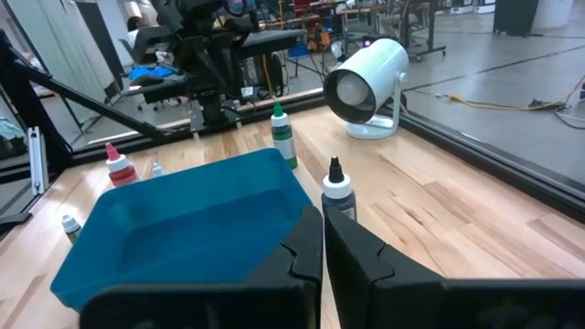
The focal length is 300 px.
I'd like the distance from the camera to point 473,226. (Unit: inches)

13.5in or so.

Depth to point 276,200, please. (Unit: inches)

Looks like 17.6in.

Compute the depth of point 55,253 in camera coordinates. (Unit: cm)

Estimated at 41.5cm.

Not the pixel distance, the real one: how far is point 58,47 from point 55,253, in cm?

433.4cm or so.

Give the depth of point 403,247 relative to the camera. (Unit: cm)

Approximately 33.0cm.

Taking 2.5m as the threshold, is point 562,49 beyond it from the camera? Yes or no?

Yes

